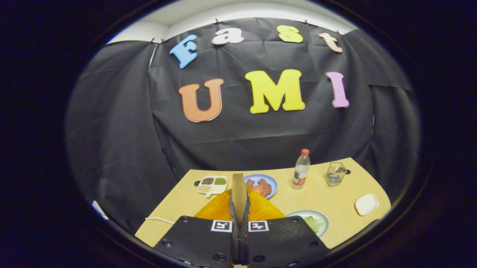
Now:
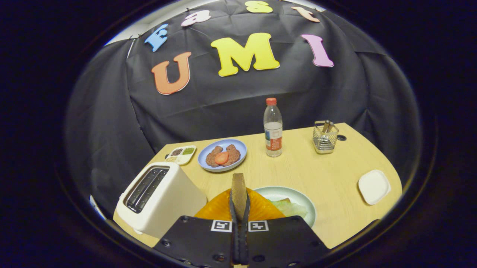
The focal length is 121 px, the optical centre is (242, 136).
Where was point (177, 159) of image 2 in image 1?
[210, 188]
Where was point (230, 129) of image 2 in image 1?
[255, 161]
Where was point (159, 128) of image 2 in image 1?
[182, 153]
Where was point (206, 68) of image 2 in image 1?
[238, 101]
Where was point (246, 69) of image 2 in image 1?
[276, 109]
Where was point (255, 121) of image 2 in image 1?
[279, 157]
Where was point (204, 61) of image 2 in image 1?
[236, 93]
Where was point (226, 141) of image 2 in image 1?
[257, 175]
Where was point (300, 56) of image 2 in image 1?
[323, 97]
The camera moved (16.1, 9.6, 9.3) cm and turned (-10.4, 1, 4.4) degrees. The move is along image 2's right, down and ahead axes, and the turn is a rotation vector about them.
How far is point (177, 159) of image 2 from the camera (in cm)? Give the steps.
Same point in image 1: (210, 188)
Lens distortion: too large to triangulate
Estimated depth: about 50.6 cm
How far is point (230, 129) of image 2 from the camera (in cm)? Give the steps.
Same point in image 1: (255, 161)
Lens distortion: too large to triangulate
Estimated depth: about 76.2 cm
